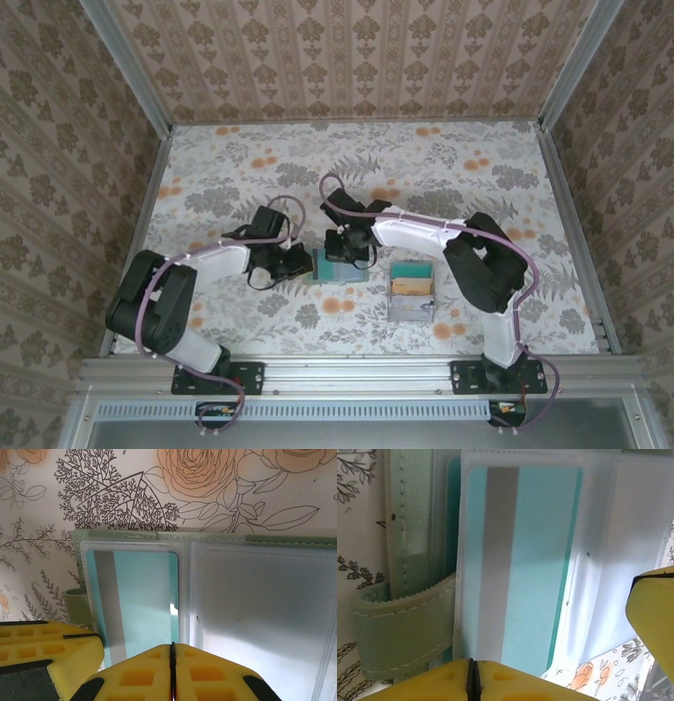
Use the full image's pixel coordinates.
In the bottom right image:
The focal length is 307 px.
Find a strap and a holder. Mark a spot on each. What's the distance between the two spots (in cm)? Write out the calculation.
Strap: pixel (404, 636), depth ≈ 7.9 cm
Holder: pixel (412, 529), depth ≈ 8.1 cm
Difference across the image ≈ 2.8 cm
Depth difference = 8.1 − 7.9 = 0.2 cm
Straight-line distance = √(difference across the image² + depth difference²) = √(2.8² + 0.2²) = 2.8 cm
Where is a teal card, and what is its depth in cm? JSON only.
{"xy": [529, 561], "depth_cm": 10.1}
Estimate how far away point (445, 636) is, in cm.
8.8
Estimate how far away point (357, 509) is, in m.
0.075
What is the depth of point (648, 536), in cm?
15.6
